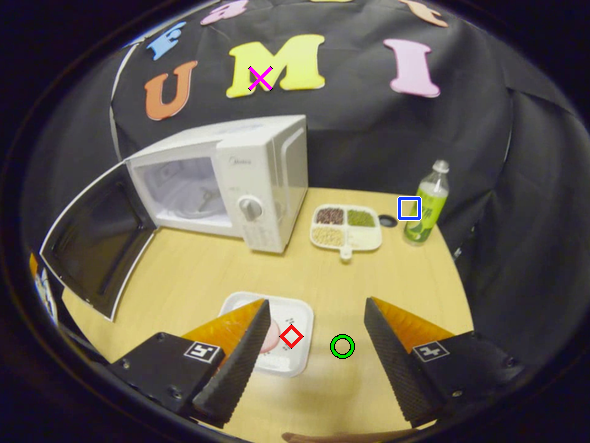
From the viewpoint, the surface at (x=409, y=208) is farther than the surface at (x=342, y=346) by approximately 27.9 cm.
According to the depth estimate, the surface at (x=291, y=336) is 25.3 cm from the camera.
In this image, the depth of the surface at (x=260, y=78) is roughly 47.7 cm.
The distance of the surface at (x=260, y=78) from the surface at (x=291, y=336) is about 77.4 cm.
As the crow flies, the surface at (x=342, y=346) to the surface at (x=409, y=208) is 46.6 cm.
